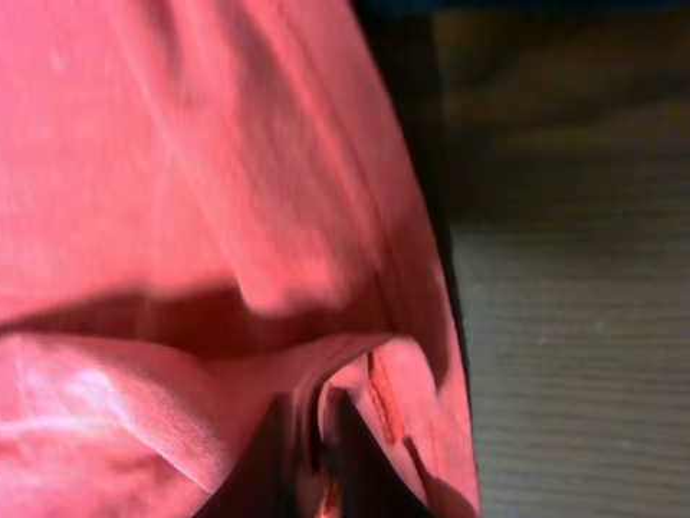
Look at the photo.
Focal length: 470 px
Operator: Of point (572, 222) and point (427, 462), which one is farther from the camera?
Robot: Point (427, 462)
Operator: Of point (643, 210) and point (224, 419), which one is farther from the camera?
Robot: Point (224, 419)
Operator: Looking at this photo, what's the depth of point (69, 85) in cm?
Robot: About 14.2 centimetres
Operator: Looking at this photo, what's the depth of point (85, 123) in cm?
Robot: About 14.4 centimetres
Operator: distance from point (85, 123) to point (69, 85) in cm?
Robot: About 1.2 centimetres
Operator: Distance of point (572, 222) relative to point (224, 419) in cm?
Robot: About 12.1 centimetres
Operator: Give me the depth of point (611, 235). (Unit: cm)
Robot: About 13.0 centimetres
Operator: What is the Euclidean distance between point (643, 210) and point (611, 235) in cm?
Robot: About 0.9 centimetres
